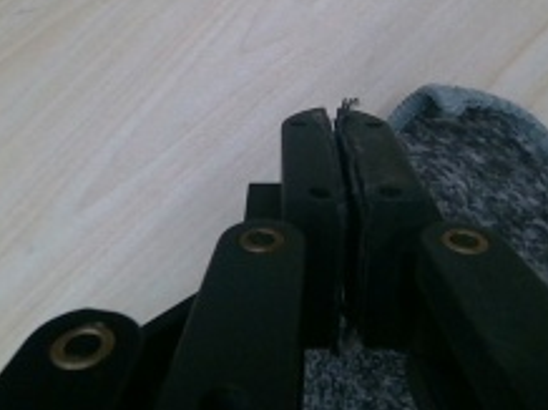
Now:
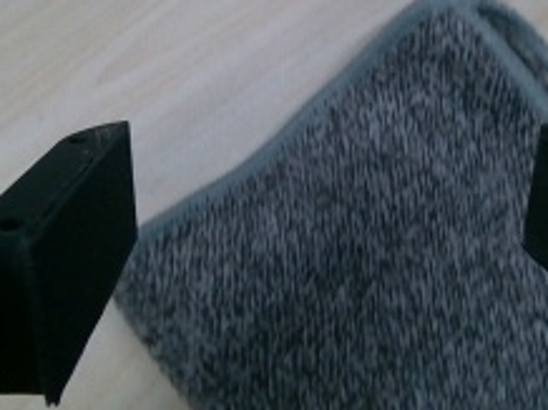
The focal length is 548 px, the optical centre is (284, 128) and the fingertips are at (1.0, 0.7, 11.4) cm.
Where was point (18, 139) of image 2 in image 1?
[13, 274]
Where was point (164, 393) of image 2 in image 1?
out of view
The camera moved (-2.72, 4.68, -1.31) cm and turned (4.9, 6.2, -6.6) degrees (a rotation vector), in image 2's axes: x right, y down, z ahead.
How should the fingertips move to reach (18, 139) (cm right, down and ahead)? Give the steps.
Match in image 1: (13, 274)
Lens distortion: small
With the camera's turn undone = (13, 274) rotated by (-4.9, -6.2, 6.6) degrees = (-93, 298)
Disparity in y = 298 − 139 = 159 px
Pixels from centre = 298 − 128 = 170 px
Depth = (focal length × move down − pixels from centre × move ahead) / disparity = (548 × 4.68 − 170 × (-1.31)) / 159 = (2564.64 − (-222.7)) / 159 = 2787.34 / 159 = 17.5 cm
Right of the camera = (x − centre x) × depth / focal length = (18 − 284) × 17.5 / 548 = -8.5 cm
Down from the camera = (y − centre y) × depth / focal length = (139 − 128) × 17.5 / 548 = 0.4 cm
Offset = (right, down, depth) − fingertips = (-8.5, 0.4, 17.5) − (1.0, 0.7, 11.4) = (-9.5, -0.3, 6.1) cm
Would the fingertips close on that exact spot? no
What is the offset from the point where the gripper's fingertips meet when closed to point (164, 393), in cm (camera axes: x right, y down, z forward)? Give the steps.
Match in image 1: out of view, so can't triangulate
Estimated depth ≈ 14.8 cm
Right of the camera = (x − centre x) × depth / focal length = (164 − 284) × 14.8 / 548 = -3.2 cm
Down from the camera = (y − centre y) × depth / focal length = (393 − 128) × 14.8 / 548 = 7.2 cm
Offset = (right, down, depth) − fingertips = (-3.2, 7.2, 14.8) − (1.0, 0.7, 11.4) = (-4.2, 6.5, 3.4) cm
Would the fingertips close on that exact spot? no
